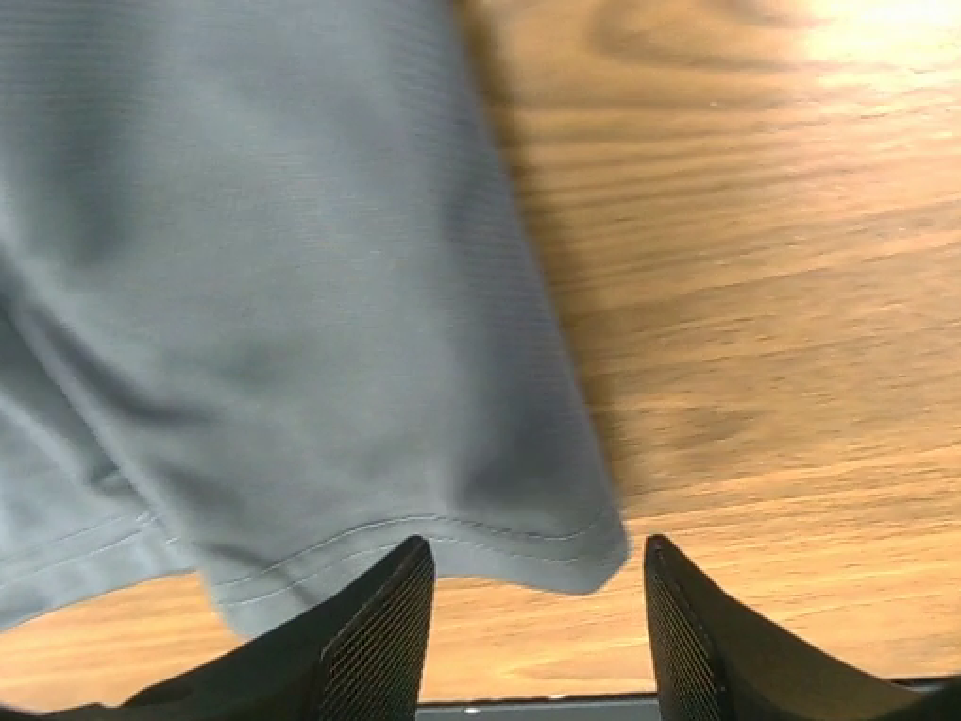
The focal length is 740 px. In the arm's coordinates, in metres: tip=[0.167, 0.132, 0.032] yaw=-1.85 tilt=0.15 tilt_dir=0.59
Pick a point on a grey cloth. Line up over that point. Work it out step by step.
Grey cloth: at (259, 348)
Going straight down, the gripper lands at: (538, 531)
Offset right in the picture ≈ -0.052 m
Offset up in the picture ≈ 0.037 m
Picture right, in the arm's axes = (cos(yaw), sin(yaw)) = (cos(-1.85), sin(-1.85)) = (-0.276, -0.961)
Picture up, in the arm's axes = (-sin(yaw), cos(yaw)) = (0.961, -0.276)
Move = offset right * picture right + offset up * picture up = -0.052 * (-0.276, -0.961) + 0.037 * (0.961, -0.276) = (0.050, 0.040) m
Goal = tip + move = (0.167, 0.132) + (0.050, 0.040) = (0.217, 0.172) m
Length of the move = sqrt(0.050^2 + 0.040^2) = 0.064 m
Lined up already (within 0.02 m)? 0.064 >= 0.02, so no
